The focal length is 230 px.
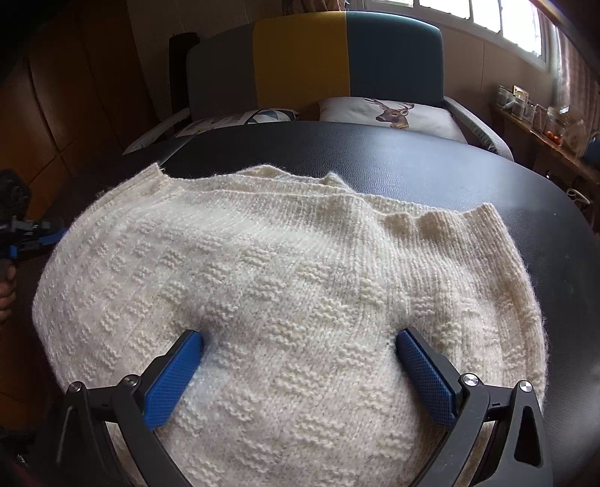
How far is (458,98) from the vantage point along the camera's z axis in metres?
0.56

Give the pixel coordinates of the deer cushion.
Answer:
(390, 112)

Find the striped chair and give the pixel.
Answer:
(338, 56)

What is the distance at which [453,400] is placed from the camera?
0.06 meters
